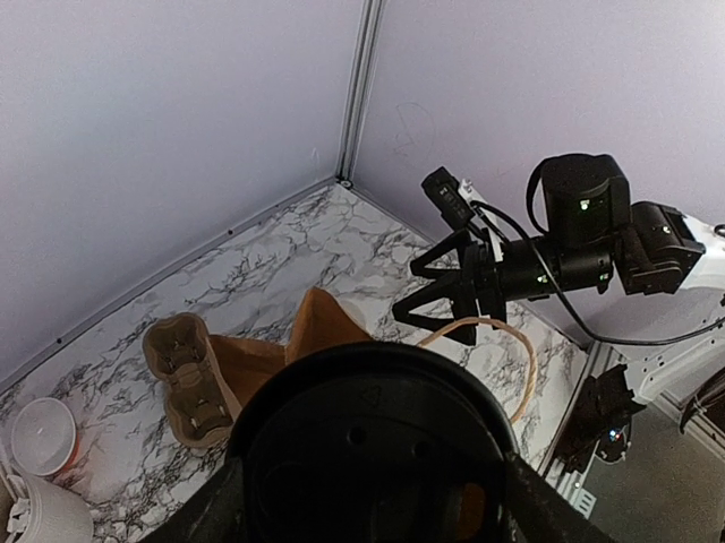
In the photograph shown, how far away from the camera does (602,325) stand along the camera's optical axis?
28.34 inches

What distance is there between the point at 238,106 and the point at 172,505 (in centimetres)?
63.7

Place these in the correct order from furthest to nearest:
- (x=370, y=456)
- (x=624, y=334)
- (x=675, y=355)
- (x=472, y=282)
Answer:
(x=624, y=334), (x=675, y=355), (x=472, y=282), (x=370, y=456)

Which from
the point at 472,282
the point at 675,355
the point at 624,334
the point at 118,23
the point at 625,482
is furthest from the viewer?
the point at 624,334

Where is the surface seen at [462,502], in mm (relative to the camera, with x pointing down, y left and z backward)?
(57, -24, -85)

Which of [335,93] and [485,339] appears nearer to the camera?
[485,339]

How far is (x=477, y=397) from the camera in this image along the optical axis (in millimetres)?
96

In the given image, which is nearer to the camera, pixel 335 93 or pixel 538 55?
pixel 538 55

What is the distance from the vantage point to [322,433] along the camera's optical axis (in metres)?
0.092

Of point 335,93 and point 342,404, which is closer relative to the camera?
point 342,404

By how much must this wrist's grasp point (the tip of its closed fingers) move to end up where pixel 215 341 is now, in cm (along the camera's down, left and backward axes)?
(-0.8, 11.1, -16.5)

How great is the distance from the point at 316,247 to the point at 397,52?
1.444 ft

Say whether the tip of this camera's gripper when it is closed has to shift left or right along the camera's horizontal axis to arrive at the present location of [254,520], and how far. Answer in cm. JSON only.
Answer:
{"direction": "left", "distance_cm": 3.1}

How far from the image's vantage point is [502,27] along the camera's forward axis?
1.765 ft

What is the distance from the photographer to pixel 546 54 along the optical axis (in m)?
0.518

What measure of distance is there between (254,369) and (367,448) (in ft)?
0.679

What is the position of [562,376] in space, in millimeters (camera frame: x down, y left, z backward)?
(184, -364, -644)

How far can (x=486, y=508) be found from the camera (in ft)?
0.265

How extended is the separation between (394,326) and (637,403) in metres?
0.425

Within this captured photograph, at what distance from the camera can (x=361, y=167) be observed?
0.932 meters

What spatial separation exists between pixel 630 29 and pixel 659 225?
38.1 cm

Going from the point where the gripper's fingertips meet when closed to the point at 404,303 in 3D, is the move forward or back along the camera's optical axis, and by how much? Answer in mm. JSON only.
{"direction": "forward", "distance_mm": 250}

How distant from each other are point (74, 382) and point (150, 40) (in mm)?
532

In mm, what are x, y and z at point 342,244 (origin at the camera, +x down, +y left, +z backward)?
(-69, 54, -775)

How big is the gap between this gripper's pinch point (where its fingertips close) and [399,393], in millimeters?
25

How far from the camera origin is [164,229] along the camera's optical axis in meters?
0.630

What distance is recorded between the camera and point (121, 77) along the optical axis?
1.309 feet
